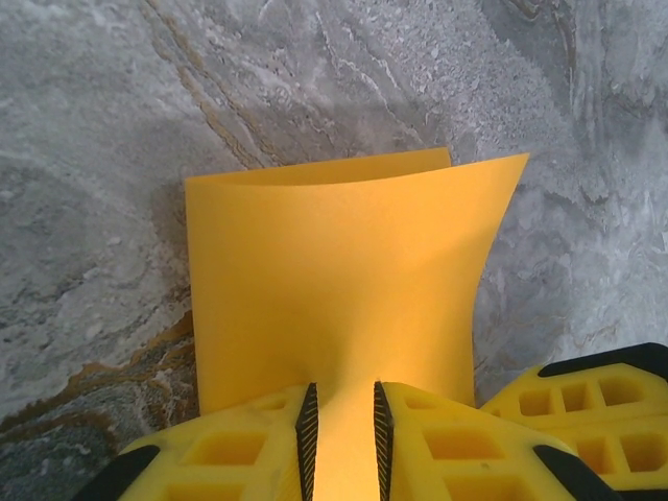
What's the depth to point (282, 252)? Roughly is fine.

87 mm

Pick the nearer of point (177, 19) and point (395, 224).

point (177, 19)

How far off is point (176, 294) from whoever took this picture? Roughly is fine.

78 mm

